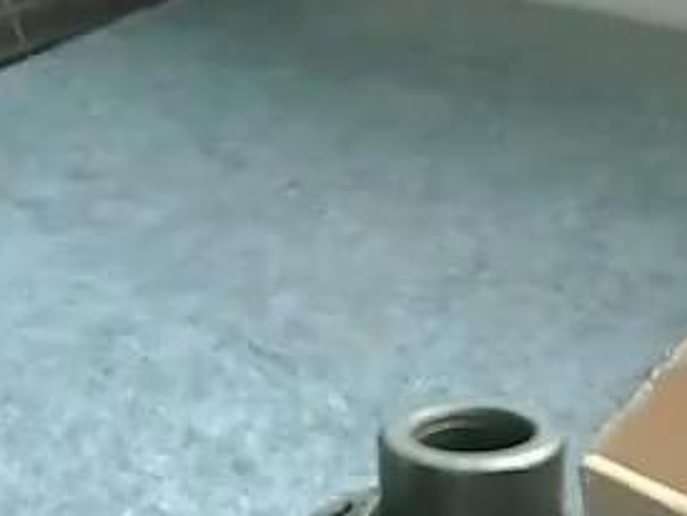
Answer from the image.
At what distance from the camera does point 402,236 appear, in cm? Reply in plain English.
From where the picture was taken, point 402,236 is about 46 cm away.
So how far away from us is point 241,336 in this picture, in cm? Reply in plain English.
Point 241,336 has a depth from the camera of 42 cm.
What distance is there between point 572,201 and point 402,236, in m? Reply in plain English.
The vector from point 572,201 to point 402,236 has a length of 0.07 m.
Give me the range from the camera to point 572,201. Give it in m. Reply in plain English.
Point 572,201 lies at roughly 0.45 m from the camera.
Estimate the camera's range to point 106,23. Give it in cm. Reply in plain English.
From the viewpoint of this photo, point 106,23 is 75 cm away.
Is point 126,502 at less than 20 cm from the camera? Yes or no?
No
